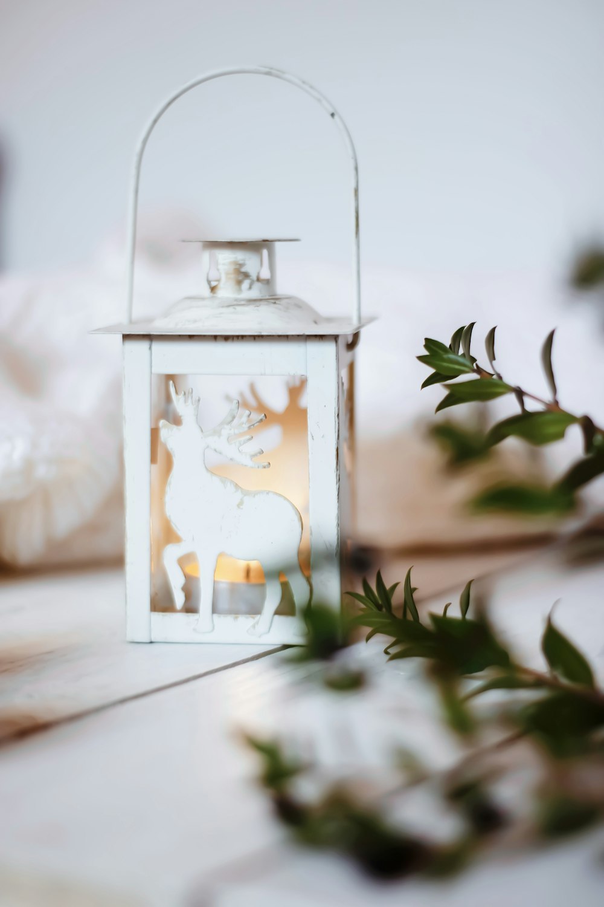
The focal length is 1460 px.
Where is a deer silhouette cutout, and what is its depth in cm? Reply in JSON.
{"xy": [226, 513], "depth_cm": 48.1}
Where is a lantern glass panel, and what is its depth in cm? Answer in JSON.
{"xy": [239, 473], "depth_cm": 52.8}
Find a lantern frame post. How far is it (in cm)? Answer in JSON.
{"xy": [137, 486], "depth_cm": 49.2}
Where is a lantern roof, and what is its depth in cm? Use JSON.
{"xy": [241, 299], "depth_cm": 48.7}
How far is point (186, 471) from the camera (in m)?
0.484
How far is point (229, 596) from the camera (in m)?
0.499
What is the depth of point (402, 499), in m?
0.610
